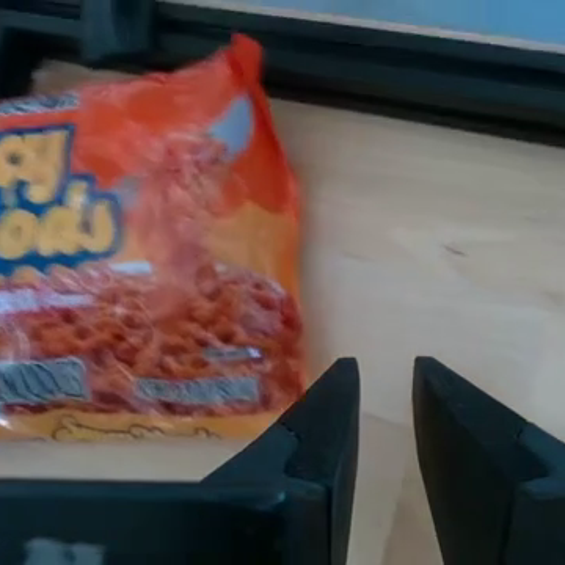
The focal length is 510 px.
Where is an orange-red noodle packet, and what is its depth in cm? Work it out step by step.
Position in the image: (80, 267)
Opposite edges: (69, 89), (75, 439)
Size in the image = √((75 - 69)² + (439 - 89)²) = 350 px
Physical size ≈ 10.8 cm
Distance = focal length · physical size / size in the image = 510 · 10.8 / 350 = 15.7 cm
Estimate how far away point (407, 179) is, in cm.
16.8
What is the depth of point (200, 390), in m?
0.15
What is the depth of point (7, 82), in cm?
19.9
